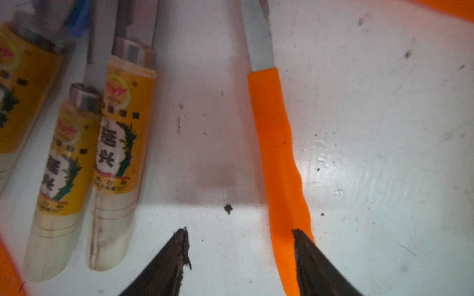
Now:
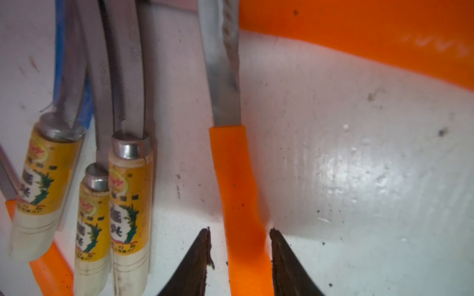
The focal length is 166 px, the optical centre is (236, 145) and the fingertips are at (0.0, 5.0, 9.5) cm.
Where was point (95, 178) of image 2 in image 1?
[84, 94]
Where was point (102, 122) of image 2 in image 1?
[100, 27]
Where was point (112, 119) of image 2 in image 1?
[115, 22]
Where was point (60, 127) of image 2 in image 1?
[43, 28]
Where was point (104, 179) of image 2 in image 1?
[95, 97]
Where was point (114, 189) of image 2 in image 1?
[113, 101]
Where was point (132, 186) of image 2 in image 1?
[135, 99]
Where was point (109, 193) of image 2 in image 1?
[104, 108]
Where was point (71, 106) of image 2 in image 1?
[61, 4]
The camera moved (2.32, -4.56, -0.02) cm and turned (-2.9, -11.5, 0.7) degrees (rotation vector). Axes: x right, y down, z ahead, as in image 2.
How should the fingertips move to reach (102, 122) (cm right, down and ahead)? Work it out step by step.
In image 1: (100, 27)
Lens distortion: small
Without the rotation = (100, 27) rotated by (2.9, 11.5, -0.7) degrees = (144, 32)
Parallax in y = 32 - 122 = -90 px
Pixels from centre = 32 - 145 = -113 px
Depth = (focal length * move down - pixels from centre * move ahead) / parallax = (166 * (-4.56) - (-113) * (-0.02)) / (-90) = (-756.96 - 2.26) / (-90) = -759.22 / (-90) = 8.4 cm
Right of the camera = (x - centre x) * depth / focal length = (102 - 236) * 8.4 / 166 = -6.8 cm
Down from the camera = (y - centre y) * depth / focal length = (122 - 145) * 8.4 / 166 = -1.2 cm
Offset = (right, down, depth) - fingertips = (-6.8, -1.2, 8.4) - (0.0, 5.0, 9.5) = (-6.8, -6.2, -1.1) cm
Between the fingers? no
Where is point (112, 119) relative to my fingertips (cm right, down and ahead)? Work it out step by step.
In image 1: (115, 22)
Lens distortion: small
Without the rotation = (115, 22) rotated by (2.9, 11.5, -0.7) degrees = (155, 25)
Parallax in y = 25 - 119 = -94 px
Pixels from centre = 25 - 145 = -120 px
Depth = (focal length * move down - pixels from centre * move ahead) / parallax = (166 * (-4.56) - (-120) * (-0.02)) / (-94) = (-756.96 - 2.4) / (-94) = -759.36 / (-94) = 8.1 cm
Right of the camera = (x - centre x) * depth / focal length = (112 - 236) * 8.1 / 166 = -6.1 cm
Down from the camera = (y - centre y) * depth / focal length = (119 - 145) * 8.1 / 166 = -1.3 cm
Offset = (right, down, depth) - fingertips = (-6.1, -1.3, 8.1) - (0.0, 5.0, 9.5) = (-6.1, -6.3, -1.4) cm
Between the fingers? no
